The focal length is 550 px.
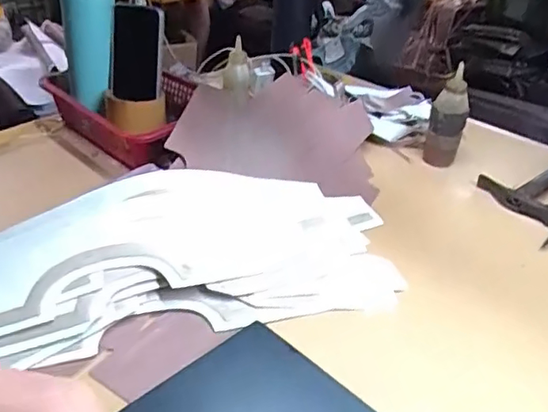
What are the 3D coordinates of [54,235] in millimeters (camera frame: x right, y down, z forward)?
(-220, 30, 551)

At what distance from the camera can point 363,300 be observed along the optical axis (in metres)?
0.580

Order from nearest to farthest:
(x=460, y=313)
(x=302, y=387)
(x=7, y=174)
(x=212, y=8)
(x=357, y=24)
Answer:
(x=302, y=387), (x=460, y=313), (x=7, y=174), (x=357, y=24), (x=212, y=8)

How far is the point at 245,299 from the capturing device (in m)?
0.561

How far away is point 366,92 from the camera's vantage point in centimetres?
89.9

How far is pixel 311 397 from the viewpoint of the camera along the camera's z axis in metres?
0.453

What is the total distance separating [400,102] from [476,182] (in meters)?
0.193

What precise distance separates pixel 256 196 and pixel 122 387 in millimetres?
262

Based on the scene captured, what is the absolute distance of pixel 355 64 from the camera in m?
1.356

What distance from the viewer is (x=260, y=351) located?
0.483 metres

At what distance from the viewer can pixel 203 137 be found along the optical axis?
28.51 inches

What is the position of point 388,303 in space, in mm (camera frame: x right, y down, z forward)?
(121, 103, 581)

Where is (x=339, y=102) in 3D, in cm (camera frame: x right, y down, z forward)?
(10.2, -16.1, 86.0)

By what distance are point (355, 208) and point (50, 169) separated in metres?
0.421

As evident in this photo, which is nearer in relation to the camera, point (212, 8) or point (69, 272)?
point (69, 272)

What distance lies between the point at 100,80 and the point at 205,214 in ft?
1.669

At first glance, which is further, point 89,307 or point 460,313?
point 460,313

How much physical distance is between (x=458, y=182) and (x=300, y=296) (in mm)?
350

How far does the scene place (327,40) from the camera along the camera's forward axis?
1254 mm

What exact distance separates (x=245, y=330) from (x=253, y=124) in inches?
13.95

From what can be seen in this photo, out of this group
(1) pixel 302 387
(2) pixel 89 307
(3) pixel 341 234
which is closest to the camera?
(1) pixel 302 387

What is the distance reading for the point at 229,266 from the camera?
22.58 inches

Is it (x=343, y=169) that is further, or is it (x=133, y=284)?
(x=343, y=169)
